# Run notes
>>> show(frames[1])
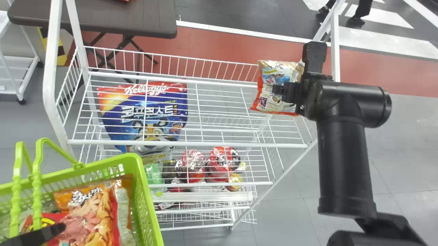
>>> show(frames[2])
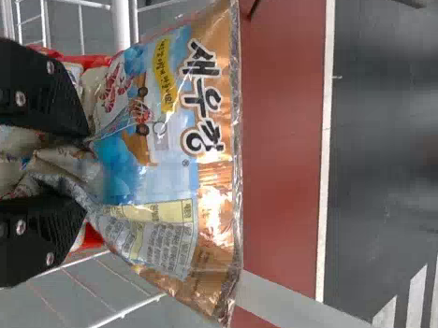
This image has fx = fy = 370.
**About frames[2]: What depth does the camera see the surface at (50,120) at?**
15 centimeters

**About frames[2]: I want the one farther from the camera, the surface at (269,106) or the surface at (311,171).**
The surface at (311,171)

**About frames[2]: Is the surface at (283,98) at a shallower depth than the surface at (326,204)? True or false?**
True

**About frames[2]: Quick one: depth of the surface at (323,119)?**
227 centimeters

